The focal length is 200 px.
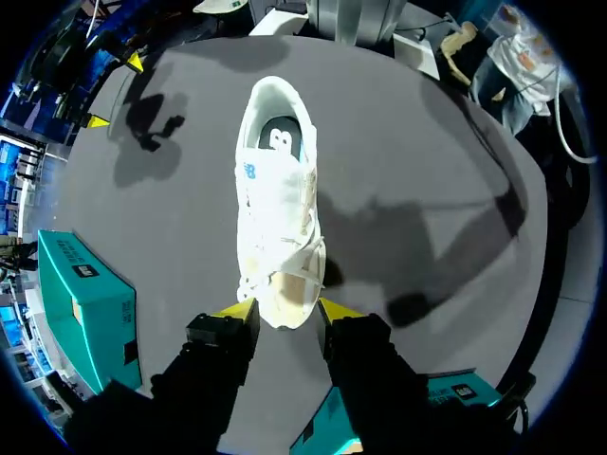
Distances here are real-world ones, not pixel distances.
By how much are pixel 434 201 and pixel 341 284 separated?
198 millimetres

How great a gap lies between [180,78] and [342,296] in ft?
1.793

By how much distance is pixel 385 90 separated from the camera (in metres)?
0.278

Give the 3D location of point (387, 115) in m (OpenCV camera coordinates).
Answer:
(0.152, -0.188, 0.275)

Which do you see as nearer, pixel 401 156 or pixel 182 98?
pixel 401 156

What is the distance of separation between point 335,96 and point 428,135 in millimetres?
176

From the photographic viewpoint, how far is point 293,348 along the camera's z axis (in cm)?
26.2

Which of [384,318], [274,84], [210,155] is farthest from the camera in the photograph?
[210,155]

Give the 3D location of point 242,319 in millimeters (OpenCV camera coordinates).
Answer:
(-25, 43, 83)

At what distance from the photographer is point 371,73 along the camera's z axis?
28.1cm

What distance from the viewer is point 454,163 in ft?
0.866

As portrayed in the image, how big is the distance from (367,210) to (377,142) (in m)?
0.111

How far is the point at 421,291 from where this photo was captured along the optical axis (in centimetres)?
25.7

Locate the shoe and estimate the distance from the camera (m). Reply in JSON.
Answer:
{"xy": [280, 218], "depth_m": 0.172}

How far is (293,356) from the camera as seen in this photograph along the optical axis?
0.261 m

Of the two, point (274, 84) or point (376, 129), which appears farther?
point (376, 129)

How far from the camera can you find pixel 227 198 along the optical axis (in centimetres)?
28.1

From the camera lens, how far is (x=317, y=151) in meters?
0.278
